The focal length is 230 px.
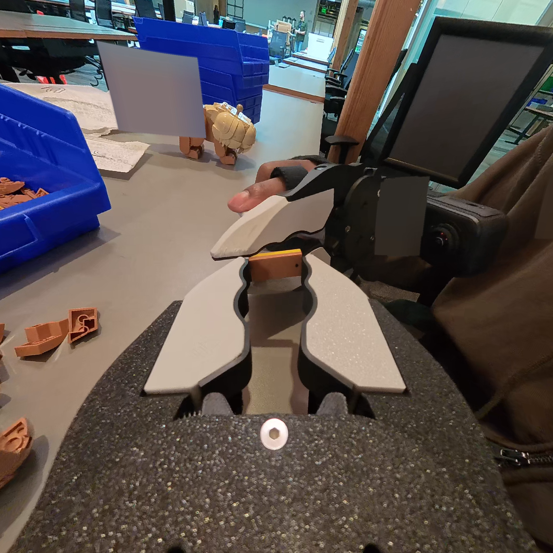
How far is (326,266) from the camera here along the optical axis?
116 millimetres

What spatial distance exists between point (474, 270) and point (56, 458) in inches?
7.78

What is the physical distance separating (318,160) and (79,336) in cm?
24.9

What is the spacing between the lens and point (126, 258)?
0.734 feet

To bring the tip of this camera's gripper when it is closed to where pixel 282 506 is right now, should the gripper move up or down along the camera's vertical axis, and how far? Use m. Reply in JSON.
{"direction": "down", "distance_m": 0.049}

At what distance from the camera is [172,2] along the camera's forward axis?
3.365 ft

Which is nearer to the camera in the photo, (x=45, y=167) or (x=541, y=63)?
(x=45, y=167)

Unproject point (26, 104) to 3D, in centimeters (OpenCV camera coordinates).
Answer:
(-20.9, -14.3, 19.4)

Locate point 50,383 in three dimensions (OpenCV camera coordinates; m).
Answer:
(-0.140, 0.066, 0.144)

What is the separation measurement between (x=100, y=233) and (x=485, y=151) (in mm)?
829

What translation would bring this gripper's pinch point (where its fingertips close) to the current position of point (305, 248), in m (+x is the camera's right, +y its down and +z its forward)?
(0.023, -0.011, 0.031)

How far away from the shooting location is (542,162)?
0.224m

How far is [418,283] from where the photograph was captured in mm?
355

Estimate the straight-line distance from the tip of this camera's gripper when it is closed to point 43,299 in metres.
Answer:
0.187

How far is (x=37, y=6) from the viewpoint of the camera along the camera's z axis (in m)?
3.274

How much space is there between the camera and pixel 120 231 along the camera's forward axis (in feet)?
0.812

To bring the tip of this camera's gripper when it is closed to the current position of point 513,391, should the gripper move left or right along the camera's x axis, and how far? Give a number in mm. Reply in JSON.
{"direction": "right", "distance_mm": 196}

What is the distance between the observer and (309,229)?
162 mm

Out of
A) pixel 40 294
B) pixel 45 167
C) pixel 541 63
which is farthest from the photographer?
pixel 541 63

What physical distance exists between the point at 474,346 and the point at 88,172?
15.88 inches

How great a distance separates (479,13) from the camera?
101.14 inches

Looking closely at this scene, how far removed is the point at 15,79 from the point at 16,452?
279.6 centimetres

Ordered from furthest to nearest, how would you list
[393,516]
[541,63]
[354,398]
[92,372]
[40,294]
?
[541,63] → [40,294] → [92,372] → [354,398] → [393,516]

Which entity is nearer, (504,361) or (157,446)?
(157,446)

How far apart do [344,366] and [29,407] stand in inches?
7.22

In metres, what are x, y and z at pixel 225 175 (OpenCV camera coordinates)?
(-0.083, -0.163, 0.376)

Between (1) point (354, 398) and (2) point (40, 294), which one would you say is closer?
(1) point (354, 398)
